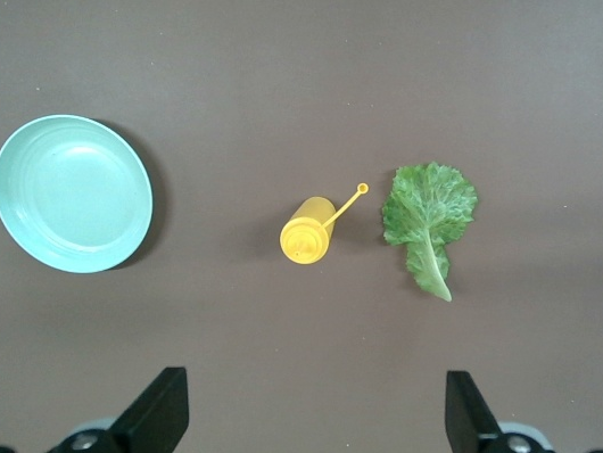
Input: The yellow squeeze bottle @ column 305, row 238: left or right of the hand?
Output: Left
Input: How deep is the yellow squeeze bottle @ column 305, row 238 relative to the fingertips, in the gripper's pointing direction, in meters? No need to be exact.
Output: About 0.26 m
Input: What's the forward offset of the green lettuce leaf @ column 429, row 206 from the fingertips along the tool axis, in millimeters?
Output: About 386 mm
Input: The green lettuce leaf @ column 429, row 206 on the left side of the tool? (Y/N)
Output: N
